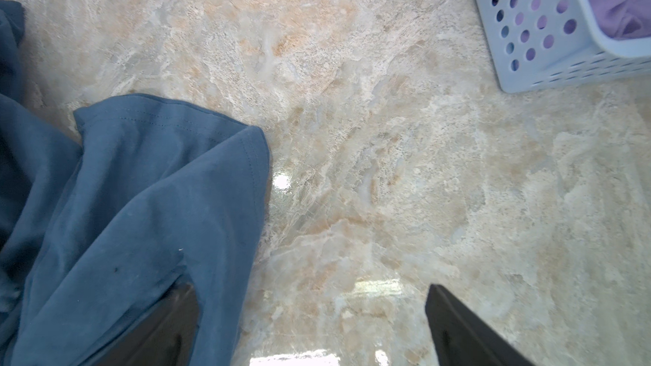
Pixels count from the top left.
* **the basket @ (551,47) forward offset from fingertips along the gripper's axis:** 12.8 cm
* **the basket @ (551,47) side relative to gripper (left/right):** Right
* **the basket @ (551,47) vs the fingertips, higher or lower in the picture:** Higher
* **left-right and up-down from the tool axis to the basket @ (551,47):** 16.5 cm to the right; 7.4 cm up
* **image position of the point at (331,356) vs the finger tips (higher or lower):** Lower
